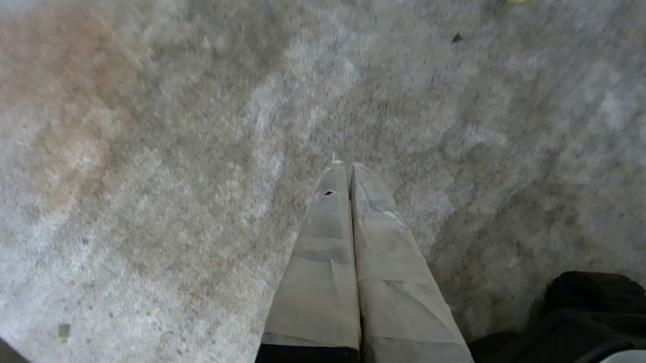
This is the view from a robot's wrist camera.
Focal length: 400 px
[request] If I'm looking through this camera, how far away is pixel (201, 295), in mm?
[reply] 555
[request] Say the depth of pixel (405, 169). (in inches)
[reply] 21.4
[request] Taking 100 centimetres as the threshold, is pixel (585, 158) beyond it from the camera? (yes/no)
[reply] no
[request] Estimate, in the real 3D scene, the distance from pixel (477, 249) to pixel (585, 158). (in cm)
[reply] 18.6
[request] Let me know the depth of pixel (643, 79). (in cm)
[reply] 53.5
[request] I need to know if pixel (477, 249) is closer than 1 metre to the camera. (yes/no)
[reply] yes
